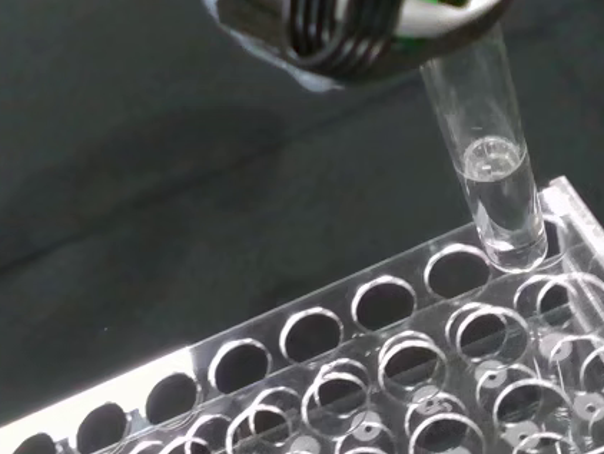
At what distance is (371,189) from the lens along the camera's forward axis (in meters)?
0.39

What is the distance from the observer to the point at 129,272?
40.4cm

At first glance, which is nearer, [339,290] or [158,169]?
[339,290]

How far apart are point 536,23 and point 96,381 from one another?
0.26m

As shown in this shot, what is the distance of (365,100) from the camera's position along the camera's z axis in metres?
0.42

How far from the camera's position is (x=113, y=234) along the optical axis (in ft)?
1.39

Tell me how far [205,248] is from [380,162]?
8.9 centimetres

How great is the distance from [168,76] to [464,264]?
0.22 metres

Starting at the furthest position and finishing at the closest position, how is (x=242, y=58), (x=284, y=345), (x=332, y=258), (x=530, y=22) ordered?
1. (x=242, y=58)
2. (x=530, y=22)
3. (x=332, y=258)
4. (x=284, y=345)

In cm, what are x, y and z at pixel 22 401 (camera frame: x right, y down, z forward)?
(-12.1, 7.6, 37.7)

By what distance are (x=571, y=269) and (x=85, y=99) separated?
31.8 cm

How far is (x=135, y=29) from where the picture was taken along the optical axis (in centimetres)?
52.0

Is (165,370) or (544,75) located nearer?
(165,370)

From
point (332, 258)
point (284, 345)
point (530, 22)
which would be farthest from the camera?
point (530, 22)

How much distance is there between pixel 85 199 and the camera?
0.44 m

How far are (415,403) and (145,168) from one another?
0.22m

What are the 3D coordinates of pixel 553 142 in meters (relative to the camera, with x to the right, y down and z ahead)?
(0.106, -0.036, 0.373)

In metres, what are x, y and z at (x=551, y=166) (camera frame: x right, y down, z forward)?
(0.103, -0.025, 0.366)

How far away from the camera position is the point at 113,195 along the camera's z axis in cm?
43.9

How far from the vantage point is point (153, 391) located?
277 mm

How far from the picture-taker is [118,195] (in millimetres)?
438

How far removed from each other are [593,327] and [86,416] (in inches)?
6.38

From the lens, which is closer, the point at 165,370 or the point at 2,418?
the point at 165,370
